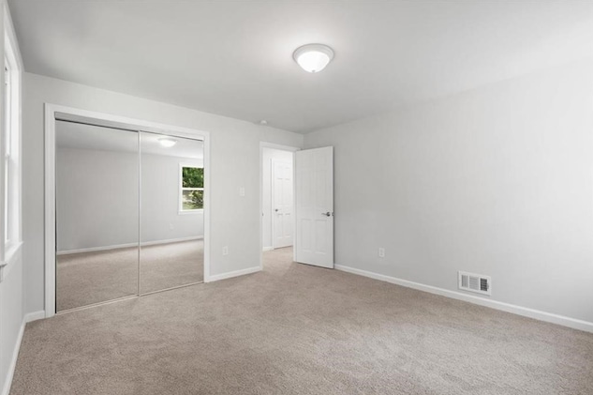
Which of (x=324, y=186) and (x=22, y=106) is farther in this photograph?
(x=324, y=186)

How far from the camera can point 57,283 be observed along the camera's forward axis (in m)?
2.92

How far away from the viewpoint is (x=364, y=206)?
4.35m

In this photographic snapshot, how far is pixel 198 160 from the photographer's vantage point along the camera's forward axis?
3.99 meters

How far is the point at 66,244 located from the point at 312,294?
2734 mm

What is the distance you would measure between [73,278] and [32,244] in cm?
51

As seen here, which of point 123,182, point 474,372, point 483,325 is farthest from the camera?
point 123,182

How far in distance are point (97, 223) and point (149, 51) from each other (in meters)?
2.00

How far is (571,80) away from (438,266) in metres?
2.25

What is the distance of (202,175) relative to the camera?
158 inches

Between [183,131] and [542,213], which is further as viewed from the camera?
[183,131]

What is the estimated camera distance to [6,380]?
5.64ft

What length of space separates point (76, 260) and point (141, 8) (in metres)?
2.63

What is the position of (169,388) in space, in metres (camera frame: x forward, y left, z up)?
(1.78, 0.79, -1.18)

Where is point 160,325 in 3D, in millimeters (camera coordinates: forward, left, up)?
(2684, 1263, -1185)

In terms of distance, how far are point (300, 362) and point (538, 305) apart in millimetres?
2465

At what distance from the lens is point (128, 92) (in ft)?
10.6

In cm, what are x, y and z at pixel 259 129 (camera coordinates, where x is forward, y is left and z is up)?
(464, 60, 110)

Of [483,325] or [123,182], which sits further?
[123,182]

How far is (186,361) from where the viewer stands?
2.08m

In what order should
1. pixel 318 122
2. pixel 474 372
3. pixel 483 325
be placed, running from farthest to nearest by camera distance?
pixel 318 122 → pixel 483 325 → pixel 474 372

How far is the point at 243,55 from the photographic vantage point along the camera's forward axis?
245 cm

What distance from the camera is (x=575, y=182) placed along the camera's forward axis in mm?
2621
